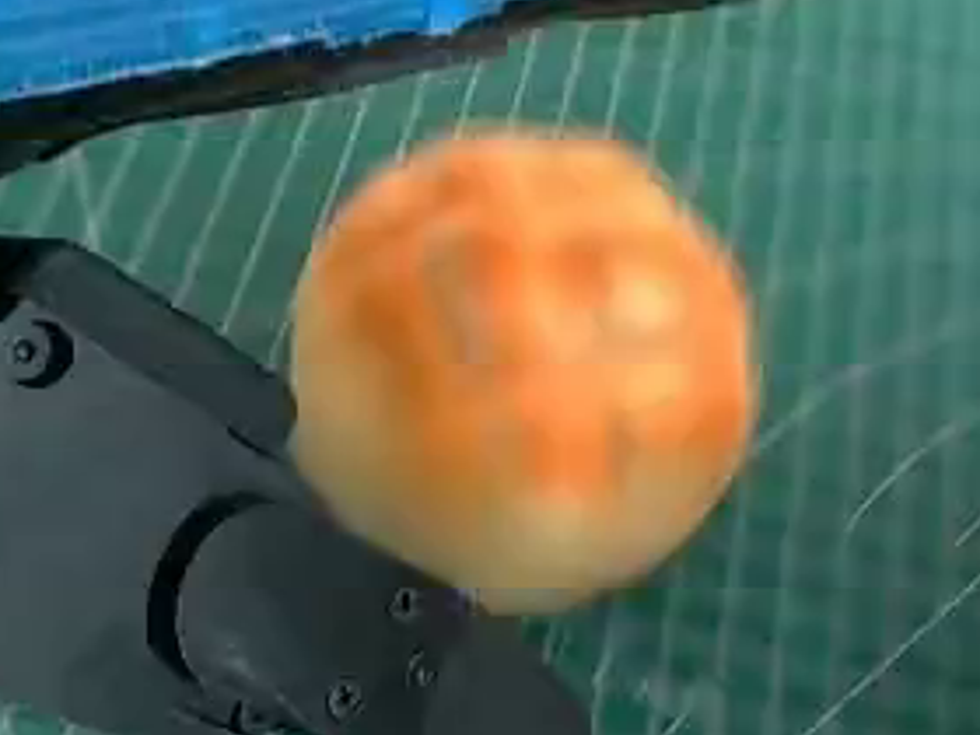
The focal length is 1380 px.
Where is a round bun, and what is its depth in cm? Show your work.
Location: (526, 330)
Edge pixels: (523, 131), (523, 610)
Span in the image = 610 - 131 = 479 px
Physical span ≈ 7.1 cm
Distance from the camera = focal length * physical span / span in the image = 1380 * 7.1 / 479 = 20.5 cm
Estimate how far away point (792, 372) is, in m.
0.258
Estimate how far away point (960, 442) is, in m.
0.258
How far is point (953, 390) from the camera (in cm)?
26.4
